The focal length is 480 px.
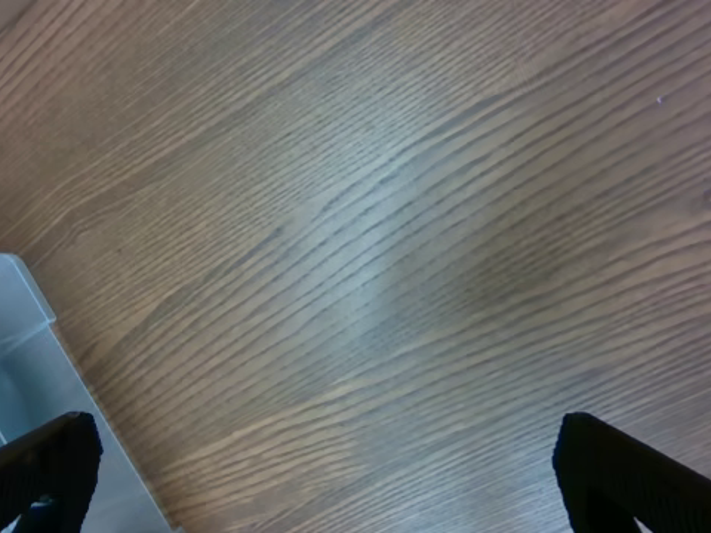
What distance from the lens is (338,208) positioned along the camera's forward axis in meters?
0.339

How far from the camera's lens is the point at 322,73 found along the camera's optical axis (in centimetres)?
32.8

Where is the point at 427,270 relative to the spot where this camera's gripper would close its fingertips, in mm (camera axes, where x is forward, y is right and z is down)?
(240, 56, -32)

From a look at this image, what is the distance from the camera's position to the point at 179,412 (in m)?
0.379

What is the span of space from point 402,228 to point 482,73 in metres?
0.112

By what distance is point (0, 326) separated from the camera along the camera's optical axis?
38.6 centimetres

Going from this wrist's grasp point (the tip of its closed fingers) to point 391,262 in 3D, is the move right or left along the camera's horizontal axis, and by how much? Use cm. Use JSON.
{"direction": "right", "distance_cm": 3.2}

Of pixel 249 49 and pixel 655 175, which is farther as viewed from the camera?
pixel 249 49

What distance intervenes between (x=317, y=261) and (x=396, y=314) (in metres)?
0.067

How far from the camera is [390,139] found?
0.328 m

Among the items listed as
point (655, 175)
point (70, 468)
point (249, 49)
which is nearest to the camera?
point (70, 468)

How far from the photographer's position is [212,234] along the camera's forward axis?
356mm

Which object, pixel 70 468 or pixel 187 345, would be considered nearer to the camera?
pixel 70 468

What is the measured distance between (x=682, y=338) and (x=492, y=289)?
11.8 cm

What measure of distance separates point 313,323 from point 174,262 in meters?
0.119

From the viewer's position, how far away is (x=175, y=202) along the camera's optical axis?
1.172ft

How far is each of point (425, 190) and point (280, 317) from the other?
139 millimetres

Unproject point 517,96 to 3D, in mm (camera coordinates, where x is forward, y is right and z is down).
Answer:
(312, 102, -108)

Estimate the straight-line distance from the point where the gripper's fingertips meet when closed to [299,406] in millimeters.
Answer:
279

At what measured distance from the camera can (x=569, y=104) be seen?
30.8cm

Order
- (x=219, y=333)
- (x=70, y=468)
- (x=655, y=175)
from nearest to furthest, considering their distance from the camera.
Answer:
(x=70, y=468) < (x=655, y=175) < (x=219, y=333)

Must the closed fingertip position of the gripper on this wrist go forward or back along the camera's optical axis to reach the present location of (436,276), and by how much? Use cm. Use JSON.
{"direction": "forward", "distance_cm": 24.0}

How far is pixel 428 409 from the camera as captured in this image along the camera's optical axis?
0.347m

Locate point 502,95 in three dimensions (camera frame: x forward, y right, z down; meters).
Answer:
(0.314, 0.094, -0.109)

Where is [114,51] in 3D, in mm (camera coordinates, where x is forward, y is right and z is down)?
(349, -183, -164)

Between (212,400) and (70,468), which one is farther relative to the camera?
(212,400)

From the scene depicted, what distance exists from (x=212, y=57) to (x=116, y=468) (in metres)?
0.344
